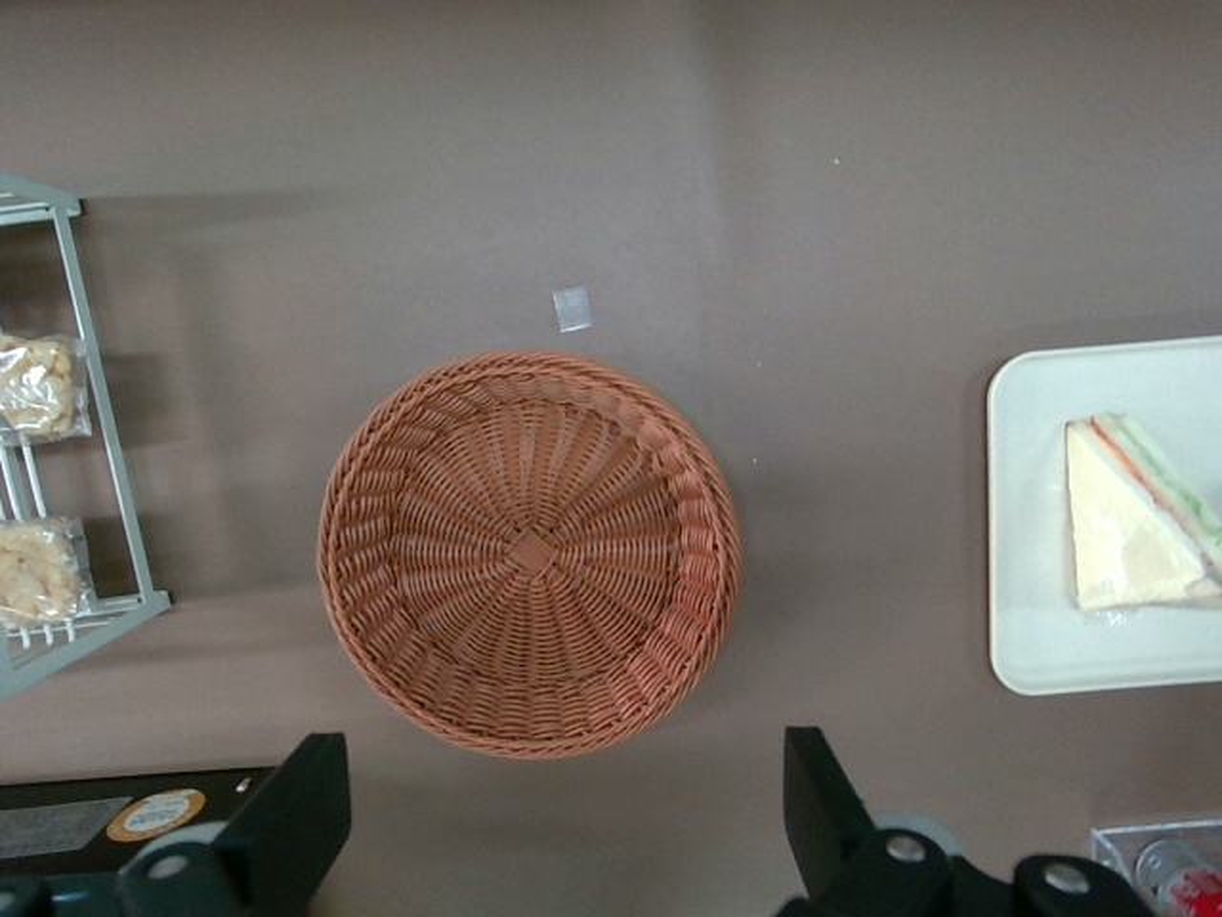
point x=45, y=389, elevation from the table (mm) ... 57
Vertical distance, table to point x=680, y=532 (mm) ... 20
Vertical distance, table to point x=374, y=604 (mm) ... 36
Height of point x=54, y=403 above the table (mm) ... 57
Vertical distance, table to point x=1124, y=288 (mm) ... 0
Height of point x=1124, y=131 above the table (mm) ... 0
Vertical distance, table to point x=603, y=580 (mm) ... 15
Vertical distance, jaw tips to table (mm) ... 404
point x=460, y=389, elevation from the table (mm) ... 47
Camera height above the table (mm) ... 558
